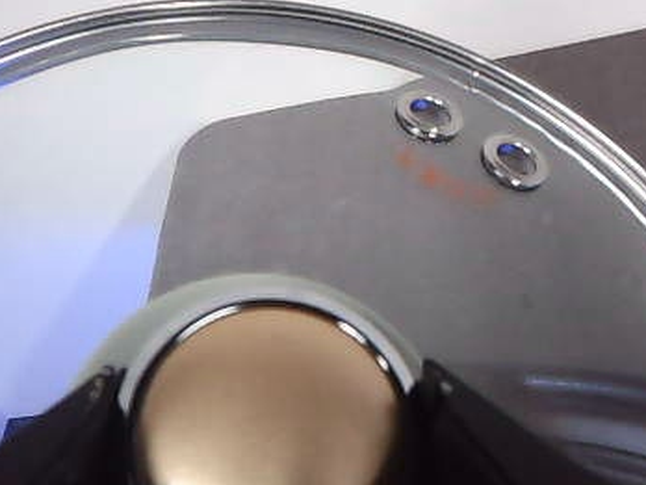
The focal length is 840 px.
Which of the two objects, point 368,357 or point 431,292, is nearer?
point 368,357

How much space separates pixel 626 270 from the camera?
0.21 meters

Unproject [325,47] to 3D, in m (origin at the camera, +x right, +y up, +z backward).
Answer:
(0.001, 0.054, -0.232)

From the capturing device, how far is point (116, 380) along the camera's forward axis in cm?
12.2

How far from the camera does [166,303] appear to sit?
0.429ft

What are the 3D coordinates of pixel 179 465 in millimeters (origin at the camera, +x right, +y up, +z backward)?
(-19, -29, -110)

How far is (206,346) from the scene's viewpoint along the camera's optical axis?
0.386ft

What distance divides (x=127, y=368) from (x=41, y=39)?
0.12 meters

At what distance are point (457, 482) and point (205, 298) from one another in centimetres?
4.3

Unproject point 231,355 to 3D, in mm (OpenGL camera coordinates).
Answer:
(-13, -16, -117)

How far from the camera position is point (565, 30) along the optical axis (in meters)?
0.84

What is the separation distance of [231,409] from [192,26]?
13.7 cm

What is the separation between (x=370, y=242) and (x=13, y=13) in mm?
680

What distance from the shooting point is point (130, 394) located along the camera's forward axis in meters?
0.12

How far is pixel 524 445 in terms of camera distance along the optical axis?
10.4 cm

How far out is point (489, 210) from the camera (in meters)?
0.22

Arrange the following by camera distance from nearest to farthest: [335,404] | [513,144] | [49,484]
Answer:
[49,484]
[335,404]
[513,144]

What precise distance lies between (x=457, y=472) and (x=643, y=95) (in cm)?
73.3

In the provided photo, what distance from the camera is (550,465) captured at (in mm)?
98

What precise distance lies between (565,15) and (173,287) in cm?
71.1

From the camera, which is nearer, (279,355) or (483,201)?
(279,355)

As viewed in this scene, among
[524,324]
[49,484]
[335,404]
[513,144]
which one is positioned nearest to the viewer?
[49,484]

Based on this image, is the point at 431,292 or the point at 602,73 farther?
the point at 602,73
